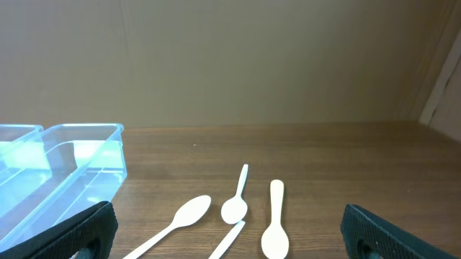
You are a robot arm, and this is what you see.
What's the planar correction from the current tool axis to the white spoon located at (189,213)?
left 5.8 cm and down 18.4 cm

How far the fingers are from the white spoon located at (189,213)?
about 27.0 cm

